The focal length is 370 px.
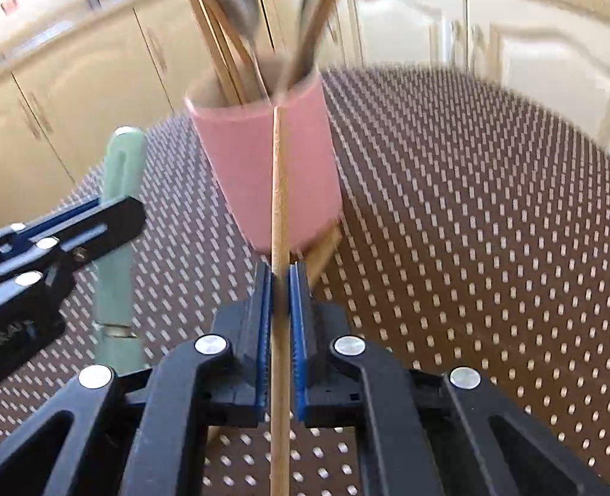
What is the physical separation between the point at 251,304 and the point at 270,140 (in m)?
0.113

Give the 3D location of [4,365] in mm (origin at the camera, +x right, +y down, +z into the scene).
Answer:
(-73, 34, 67)

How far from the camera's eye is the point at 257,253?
0.256 m

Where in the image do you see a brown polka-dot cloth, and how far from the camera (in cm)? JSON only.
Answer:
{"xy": [489, 231], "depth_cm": 23.0}

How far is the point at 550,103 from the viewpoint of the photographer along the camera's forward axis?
0.517 m

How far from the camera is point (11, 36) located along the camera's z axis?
99.3 cm

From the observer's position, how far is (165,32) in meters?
0.949

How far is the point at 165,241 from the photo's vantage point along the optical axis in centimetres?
27.6

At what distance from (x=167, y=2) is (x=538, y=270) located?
116.6 cm

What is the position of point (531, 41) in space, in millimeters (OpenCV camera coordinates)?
(394, -324, 470)

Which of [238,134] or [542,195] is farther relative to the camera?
[542,195]

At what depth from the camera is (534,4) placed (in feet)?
1.367

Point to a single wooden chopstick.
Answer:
(278, 195)

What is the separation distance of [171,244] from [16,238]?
149 mm

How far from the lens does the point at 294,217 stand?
23.2 centimetres

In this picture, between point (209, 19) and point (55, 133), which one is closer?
point (209, 19)

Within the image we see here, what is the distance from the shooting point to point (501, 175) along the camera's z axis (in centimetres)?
25.7

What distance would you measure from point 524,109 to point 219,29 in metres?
0.294

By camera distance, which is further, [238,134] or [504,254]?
[504,254]
